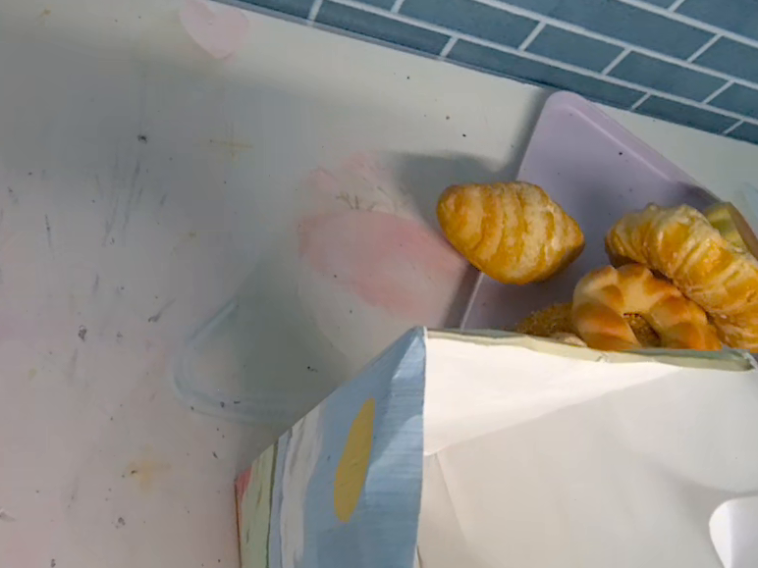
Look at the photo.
Estimate the ridged croissant at (509,228)'s real width, not how big it looks in the image. Report lengths in centimetres. Answer in JSON.
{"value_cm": 9.4}
Tell me the distance from the camera to the ridged croissant at (509,228). Report lengths in centimetres. Answer in JSON.
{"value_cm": 47.3}
